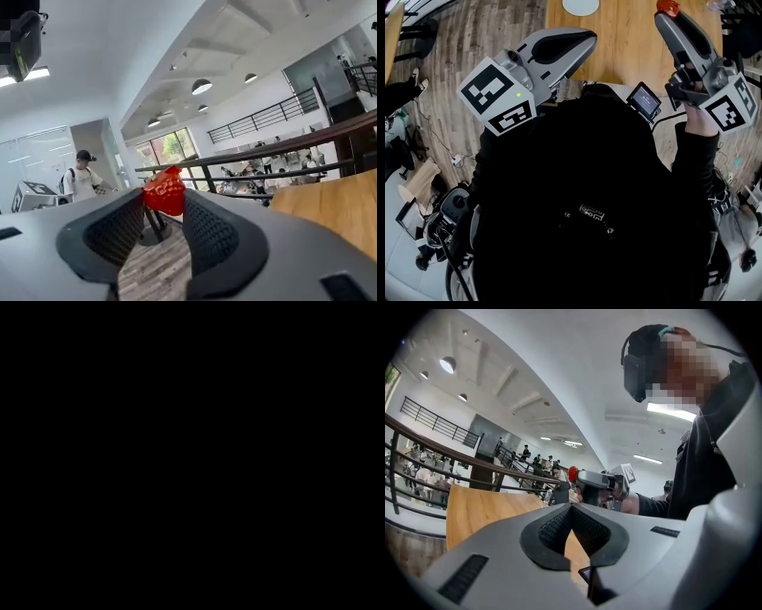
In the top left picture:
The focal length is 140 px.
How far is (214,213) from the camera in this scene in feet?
0.274

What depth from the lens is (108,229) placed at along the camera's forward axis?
0.072 metres

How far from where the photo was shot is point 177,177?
121 mm

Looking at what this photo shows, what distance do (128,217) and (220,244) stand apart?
0.061m

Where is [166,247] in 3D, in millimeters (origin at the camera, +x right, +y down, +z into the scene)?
(-187, 956, 1307)

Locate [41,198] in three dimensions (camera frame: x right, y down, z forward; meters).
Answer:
(-0.247, 0.097, 0.175)

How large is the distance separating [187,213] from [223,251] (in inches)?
1.62

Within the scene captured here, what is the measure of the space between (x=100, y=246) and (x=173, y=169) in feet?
0.256

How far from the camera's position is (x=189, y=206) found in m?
0.106

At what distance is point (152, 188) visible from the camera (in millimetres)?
114

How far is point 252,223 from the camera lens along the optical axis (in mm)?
72

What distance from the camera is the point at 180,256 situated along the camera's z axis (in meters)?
1.169

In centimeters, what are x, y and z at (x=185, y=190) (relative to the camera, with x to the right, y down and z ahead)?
(-0.1, 3.1, 11.4)

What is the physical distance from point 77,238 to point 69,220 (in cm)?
1.3

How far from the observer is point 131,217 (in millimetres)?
96

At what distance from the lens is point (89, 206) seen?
2.81 inches
